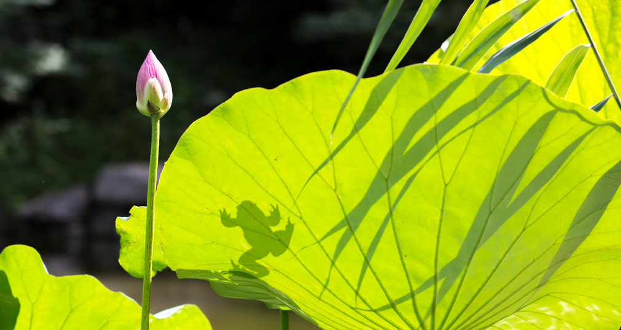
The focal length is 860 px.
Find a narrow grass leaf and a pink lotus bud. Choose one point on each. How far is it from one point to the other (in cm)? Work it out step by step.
Narrow grass leaf: at (518, 45), depth ≈ 93.3 cm
Pink lotus bud: at (153, 88), depth ≈ 97.6 cm
Gap in the image plane ≈ 40.7 cm
Depth gap = 97.6 − 93.3 = 4.3 cm
Distance = √(gap in the image plane² + depth gap²) = √(40.7² + 4.3²) = 40.9 cm
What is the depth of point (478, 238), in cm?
90.8
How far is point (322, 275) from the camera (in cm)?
94.5
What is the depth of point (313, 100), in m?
0.897
